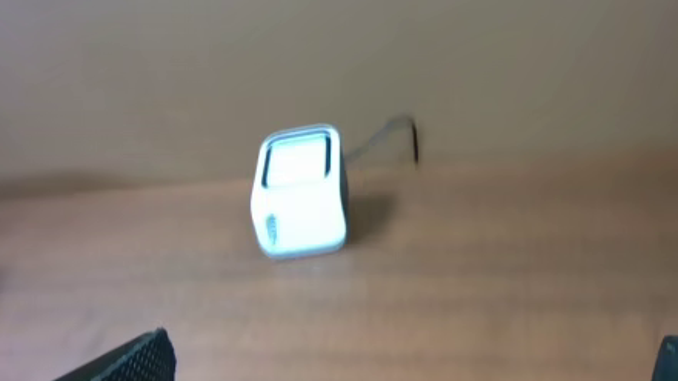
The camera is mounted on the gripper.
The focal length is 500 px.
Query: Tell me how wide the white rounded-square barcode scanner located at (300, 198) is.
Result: Around 3.7 inches across.
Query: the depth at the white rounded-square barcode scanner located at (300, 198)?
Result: 19.0 inches, roughly.
